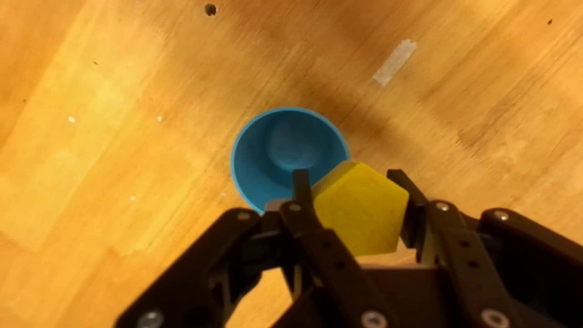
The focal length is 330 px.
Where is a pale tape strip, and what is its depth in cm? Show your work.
Location: (395, 62)
Endpoints: (378, 83), (411, 41)
Apparent size = √((411 - 378)² + (83 - 41)²) = 53 px
Actual size ≈ 4.2 cm
Distance from the camera = focal length × actual size / apparent size = 330 × 4.2 / 53 = 26.2 cm
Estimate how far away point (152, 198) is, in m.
0.325
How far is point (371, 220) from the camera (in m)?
0.144
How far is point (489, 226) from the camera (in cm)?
11.7
